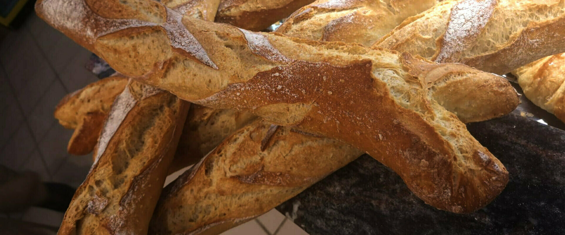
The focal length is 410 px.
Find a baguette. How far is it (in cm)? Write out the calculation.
Pixel: (99, 110)
Edges: (56, 110), (251, 120)
Span in pixels = √((251 - 56)² + (120 - 110)²) = 195 px
True span ≈ 22.0 cm
Depth = focal length × true span / span in pixels = 410 × 22.0 / 195 = 46.3 cm
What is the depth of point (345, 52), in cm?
31.9
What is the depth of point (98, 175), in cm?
36.4
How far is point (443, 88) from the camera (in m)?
0.30
